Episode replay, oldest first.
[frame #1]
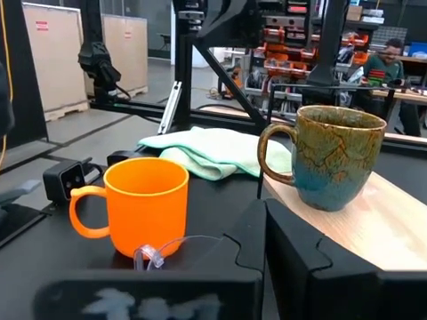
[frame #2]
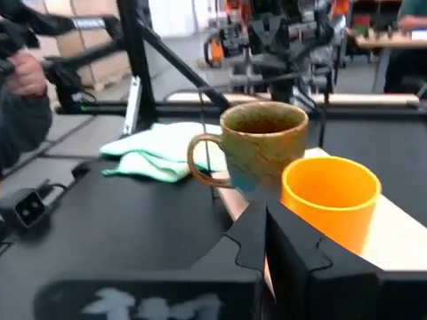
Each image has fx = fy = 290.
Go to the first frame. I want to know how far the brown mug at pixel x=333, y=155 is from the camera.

29.8 cm.

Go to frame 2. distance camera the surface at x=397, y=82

245.2 cm.

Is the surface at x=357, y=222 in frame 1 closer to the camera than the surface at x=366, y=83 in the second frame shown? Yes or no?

Yes.

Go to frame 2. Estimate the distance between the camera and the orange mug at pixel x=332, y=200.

29.7 cm.

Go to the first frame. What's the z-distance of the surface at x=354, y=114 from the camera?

36.1 cm.

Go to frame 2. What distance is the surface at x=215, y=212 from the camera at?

43.9 cm.

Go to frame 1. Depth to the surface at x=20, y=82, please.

249.9 cm.

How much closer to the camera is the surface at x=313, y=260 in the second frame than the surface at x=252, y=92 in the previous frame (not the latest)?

243.4 cm.

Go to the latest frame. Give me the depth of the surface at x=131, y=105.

74.9 cm.

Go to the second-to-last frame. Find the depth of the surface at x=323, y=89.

66.2 cm.

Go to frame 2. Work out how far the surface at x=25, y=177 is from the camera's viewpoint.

228.3 cm.

